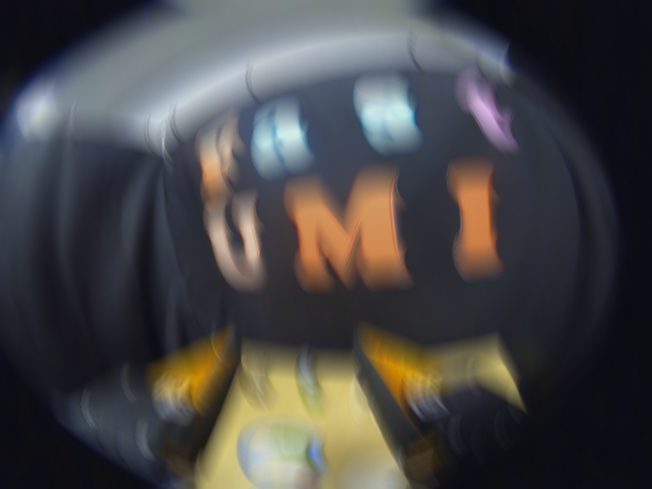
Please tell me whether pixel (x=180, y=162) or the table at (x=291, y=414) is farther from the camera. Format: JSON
{"answer": "pixel (x=180, y=162)"}
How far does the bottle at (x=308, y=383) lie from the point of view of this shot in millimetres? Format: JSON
{"answer_mm": 457}
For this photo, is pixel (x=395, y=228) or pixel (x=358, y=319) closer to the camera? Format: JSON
{"answer": "pixel (x=395, y=228)"}
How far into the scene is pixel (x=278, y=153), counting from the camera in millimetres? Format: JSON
{"answer_mm": 683}
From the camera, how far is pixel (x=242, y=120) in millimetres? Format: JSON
{"answer_mm": 717}
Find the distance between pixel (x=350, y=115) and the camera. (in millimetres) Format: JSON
{"answer_mm": 574}
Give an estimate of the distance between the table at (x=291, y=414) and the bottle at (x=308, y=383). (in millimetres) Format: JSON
{"answer_mm": 148}
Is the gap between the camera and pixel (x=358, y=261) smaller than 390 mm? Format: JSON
{"answer": false}
